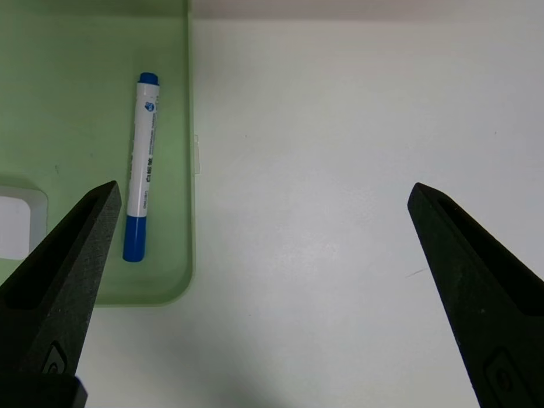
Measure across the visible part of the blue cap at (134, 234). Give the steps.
Real size ≈ 3.7 cm
Edges: (133, 261), (135, 217)
Size in the image = √((135 - 133)² + (261 - 217)²) = 44 px
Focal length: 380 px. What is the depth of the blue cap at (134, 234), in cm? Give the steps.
Depth = focal length × real size / size in the image = 380 × 3.7 / 44 = 32.0 cm
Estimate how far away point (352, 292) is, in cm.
33.9
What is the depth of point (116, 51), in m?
0.280
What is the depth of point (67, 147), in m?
0.294
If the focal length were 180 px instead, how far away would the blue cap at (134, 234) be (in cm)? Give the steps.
Depth = focal length × real size / size in the image = 180 × 3.7 / 44 = 15.1 cm
